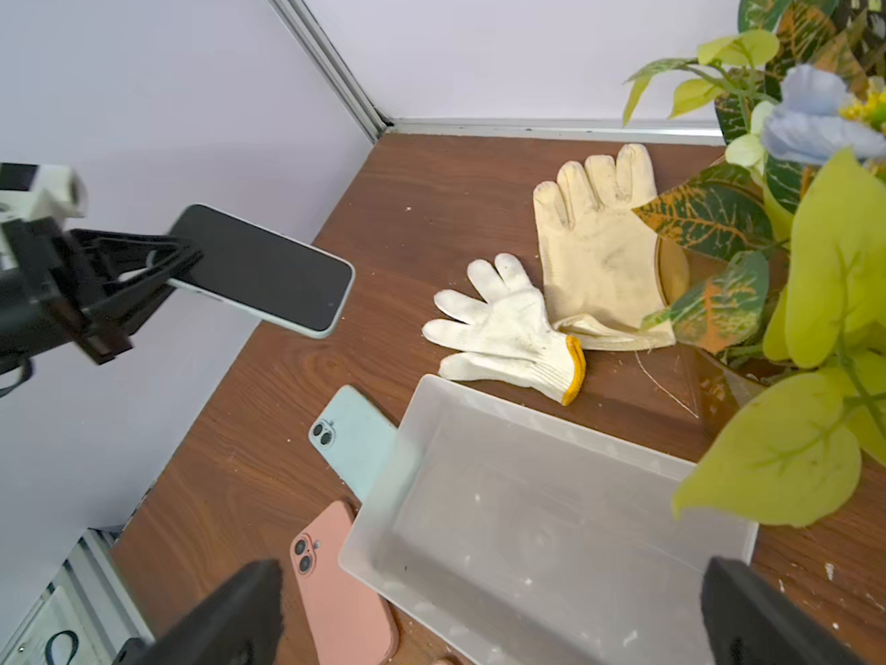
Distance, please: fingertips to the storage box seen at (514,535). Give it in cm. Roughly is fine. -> 32cm away.
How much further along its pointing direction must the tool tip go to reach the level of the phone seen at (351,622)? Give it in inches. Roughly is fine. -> 8in forward.
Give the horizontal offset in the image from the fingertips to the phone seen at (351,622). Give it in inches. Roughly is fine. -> 4in left to line up with the phone seen at (351,622).
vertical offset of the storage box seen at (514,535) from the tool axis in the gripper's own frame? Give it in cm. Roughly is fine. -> The gripper's vertical error to the storage box seen at (514,535), expressed in its own frame, is 24cm down.
